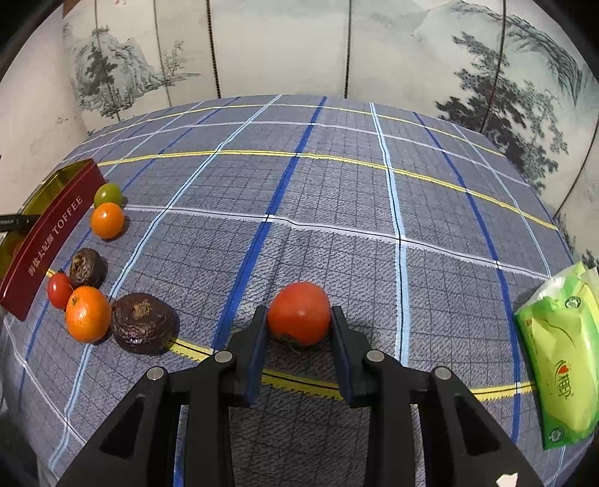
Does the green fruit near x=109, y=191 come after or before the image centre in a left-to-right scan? before
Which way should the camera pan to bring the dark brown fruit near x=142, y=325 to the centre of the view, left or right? left
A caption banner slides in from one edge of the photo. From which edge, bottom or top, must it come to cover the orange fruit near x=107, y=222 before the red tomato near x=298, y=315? top
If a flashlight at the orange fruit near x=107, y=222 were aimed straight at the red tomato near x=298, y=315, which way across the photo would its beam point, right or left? right
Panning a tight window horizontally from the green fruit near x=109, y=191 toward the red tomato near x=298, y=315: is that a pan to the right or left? right
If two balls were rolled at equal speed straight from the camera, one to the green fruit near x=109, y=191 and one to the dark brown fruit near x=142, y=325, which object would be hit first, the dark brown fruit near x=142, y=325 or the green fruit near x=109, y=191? the dark brown fruit
